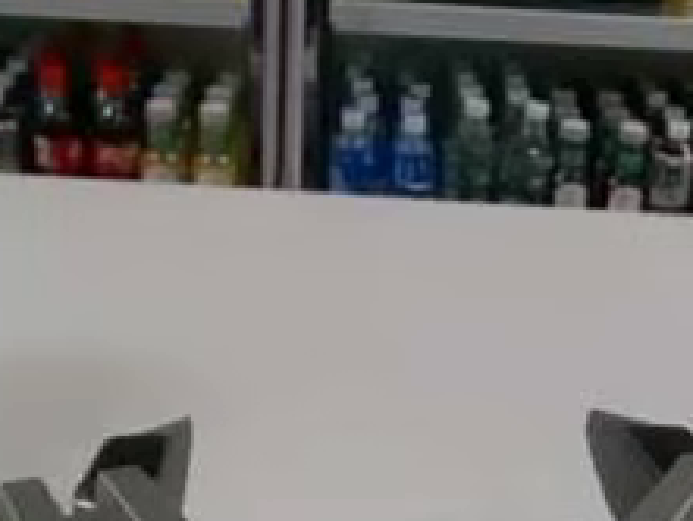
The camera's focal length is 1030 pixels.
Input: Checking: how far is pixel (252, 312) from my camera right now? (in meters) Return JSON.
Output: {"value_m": 0.416}
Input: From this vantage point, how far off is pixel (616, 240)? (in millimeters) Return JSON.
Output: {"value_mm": 502}
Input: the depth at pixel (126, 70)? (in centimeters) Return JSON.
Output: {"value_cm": 139.3}
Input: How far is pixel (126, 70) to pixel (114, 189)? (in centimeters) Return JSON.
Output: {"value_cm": 90.2}
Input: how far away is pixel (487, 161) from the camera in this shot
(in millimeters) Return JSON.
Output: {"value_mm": 1381}
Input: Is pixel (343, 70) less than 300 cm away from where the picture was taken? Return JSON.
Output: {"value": true}
